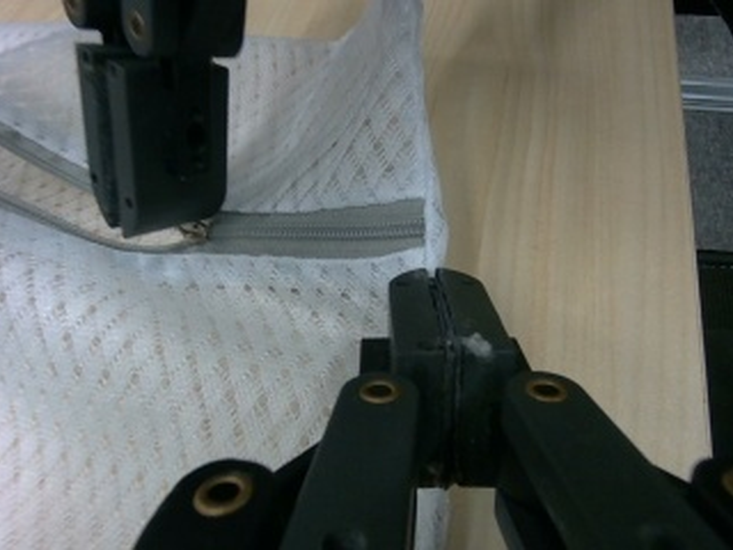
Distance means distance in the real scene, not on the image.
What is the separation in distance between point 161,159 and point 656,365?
4.76 inches

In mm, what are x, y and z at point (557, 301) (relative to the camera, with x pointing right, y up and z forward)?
(48, -7, 121)

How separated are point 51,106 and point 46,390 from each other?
0.104m

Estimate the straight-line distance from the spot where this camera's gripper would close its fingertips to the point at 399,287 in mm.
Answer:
21

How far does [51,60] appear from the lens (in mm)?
190

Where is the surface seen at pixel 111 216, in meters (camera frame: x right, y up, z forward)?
(-0.061, 0.014, 0.123)

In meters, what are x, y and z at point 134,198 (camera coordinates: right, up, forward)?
(-0.052, 0.017, 0.114)

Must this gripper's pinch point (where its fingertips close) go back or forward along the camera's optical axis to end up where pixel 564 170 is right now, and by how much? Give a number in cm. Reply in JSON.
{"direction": "forward", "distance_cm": 2.9}

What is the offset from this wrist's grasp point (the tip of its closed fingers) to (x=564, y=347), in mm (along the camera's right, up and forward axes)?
(31, -9, 2)

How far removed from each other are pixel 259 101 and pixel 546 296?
0.372ft

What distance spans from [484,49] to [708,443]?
0.138 m

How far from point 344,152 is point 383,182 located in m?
0.016

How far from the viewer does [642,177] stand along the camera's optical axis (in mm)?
137

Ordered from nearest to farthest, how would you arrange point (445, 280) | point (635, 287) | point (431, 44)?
1. point (445, 280)
2. point (635, 287)
3. point (431, 44)

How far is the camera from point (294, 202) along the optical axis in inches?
5.79

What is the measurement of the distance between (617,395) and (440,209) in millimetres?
63

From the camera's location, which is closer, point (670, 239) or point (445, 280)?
point (445, 280)

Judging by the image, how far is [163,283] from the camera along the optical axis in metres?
0.138

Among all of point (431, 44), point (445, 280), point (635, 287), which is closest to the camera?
point (445, 280)

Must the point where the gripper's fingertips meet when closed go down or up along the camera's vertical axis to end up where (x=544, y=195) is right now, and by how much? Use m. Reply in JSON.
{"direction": "up", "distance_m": 0.030}

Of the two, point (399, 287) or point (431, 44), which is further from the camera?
point (431, 44)

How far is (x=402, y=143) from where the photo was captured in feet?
0.477

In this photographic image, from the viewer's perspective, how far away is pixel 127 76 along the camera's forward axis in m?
0.099

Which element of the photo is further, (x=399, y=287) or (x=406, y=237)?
(x=406, y=237)

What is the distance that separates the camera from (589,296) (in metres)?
0.121

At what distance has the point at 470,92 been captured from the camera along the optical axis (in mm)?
161

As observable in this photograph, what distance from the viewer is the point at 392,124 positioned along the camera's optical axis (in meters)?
0.148
